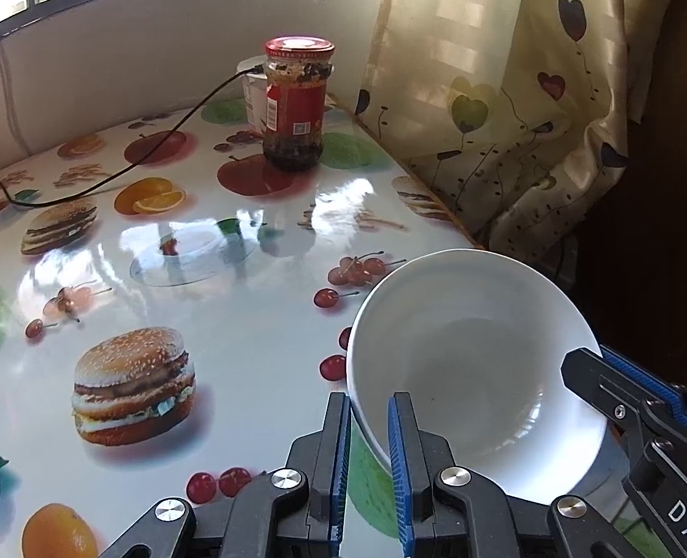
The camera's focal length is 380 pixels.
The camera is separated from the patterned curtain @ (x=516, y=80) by 45 cm.
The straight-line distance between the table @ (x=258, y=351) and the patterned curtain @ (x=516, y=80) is 50 cm.
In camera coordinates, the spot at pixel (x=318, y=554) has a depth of 6 cm.
